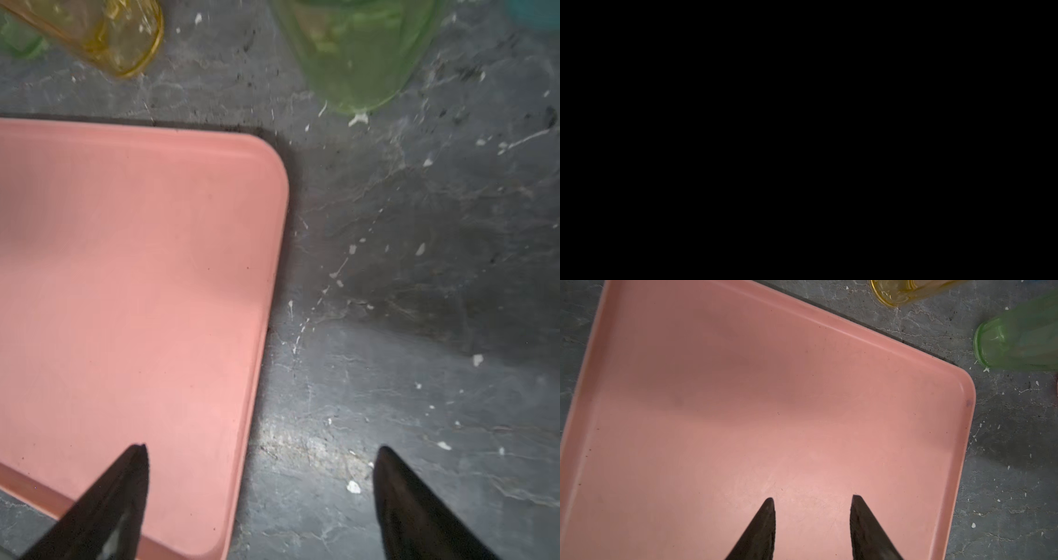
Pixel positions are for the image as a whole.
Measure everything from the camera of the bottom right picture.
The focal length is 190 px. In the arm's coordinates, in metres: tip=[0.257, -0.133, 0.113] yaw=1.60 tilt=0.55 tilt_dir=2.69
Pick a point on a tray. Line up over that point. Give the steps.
Tray: at (746, 385)
Spot straight below the gripper: (783, 456)
Offset right in the image ≈ -0.035 m
Offset up in the image ≈ 0.065 m
Image right, in the arm's axes = (cos(yaw), sin(yaw)) = (cos(1.60), sin(1.60)) = (-0.029, 1.000)
Image up, in the arm's axes = (-sin(yaw), cos(yaw)) = (-1.000, -0.029)
Move = offset right × image right + offset up × image up = -0.035 × (-0.029, 1.000) + 0.065 × (-1.000, -0.029) = (-0.064, -0.037) m
New position = tip + move = (0.257, -0.133) + (-0.064, -0.037) = (0.193, -0.170) m
Length of the move = √((-0.064)² + (-0.037)²) = 0.074 m
Lined up to begin with (within 0.02 m)? 0.074 ≥ 0.02, so no
